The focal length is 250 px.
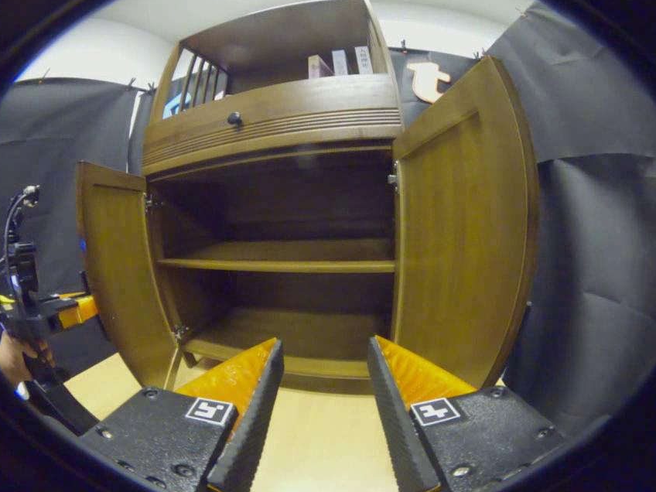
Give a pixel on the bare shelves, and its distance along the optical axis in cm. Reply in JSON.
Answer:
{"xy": [284, 258], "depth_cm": 48.8}

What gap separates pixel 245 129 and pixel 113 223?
13.02 inches

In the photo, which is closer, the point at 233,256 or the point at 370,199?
the point at 233,256

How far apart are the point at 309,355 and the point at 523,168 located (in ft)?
1.957

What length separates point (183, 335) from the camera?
546mm

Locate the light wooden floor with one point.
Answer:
(316,449)

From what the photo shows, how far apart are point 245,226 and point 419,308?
0.606 m

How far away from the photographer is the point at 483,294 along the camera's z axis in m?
0.142

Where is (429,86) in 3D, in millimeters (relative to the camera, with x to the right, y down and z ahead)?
(446, -788, 799)

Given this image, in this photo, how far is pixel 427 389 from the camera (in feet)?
0.275

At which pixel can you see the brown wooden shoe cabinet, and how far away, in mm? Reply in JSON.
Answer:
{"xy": [277, 123], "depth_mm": 357}

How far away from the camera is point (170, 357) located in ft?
1.567

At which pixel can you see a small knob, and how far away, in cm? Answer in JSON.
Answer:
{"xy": [233, 119], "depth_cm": 34.6}

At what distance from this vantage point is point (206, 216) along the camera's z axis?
666 mm

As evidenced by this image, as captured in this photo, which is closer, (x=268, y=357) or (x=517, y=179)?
(x=517, y=179)

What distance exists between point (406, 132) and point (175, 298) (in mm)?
640

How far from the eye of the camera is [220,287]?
0.751 metres

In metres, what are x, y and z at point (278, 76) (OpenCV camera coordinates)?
(-0.173, -0.672, 0.665)

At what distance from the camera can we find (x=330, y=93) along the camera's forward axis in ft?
1.107

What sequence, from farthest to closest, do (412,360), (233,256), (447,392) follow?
(233,256)
(412,360)
(447,392)

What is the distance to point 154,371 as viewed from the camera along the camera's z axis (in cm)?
40.1
